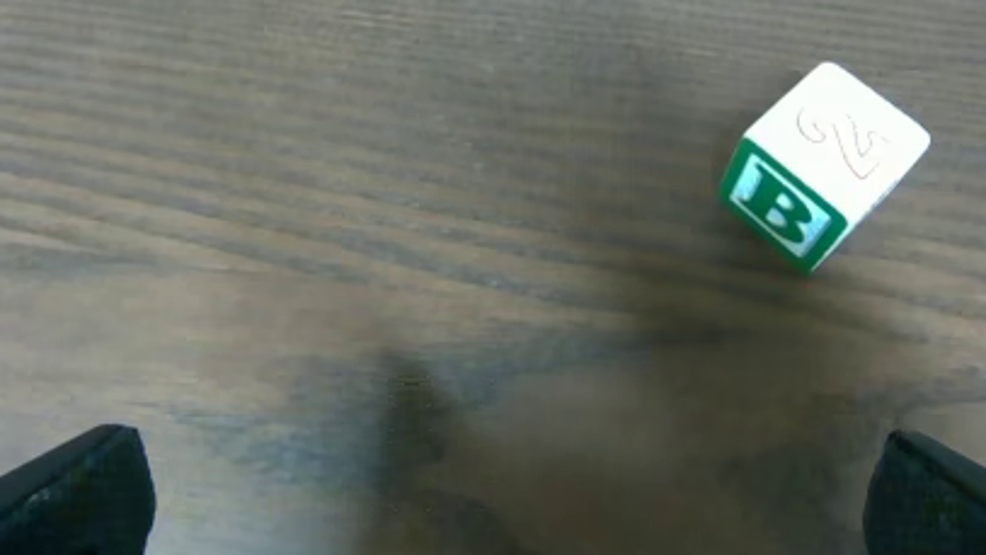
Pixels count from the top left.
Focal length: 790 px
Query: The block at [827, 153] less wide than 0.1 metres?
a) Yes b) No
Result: a
